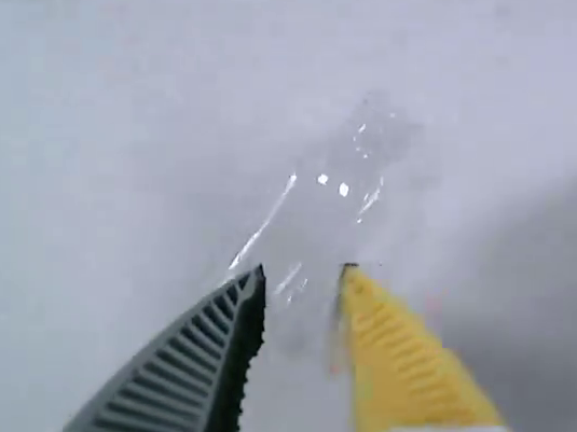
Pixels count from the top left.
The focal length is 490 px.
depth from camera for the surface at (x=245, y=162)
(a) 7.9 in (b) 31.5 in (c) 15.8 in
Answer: (a)
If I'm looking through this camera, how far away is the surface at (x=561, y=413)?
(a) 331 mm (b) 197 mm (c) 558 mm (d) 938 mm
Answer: (b)
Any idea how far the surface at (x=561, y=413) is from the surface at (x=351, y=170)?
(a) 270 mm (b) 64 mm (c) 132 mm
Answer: (c)
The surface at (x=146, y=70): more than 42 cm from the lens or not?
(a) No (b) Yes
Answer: (a)
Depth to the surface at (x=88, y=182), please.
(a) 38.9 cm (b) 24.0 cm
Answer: (b)
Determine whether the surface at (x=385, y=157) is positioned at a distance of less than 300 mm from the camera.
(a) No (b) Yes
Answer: (b)
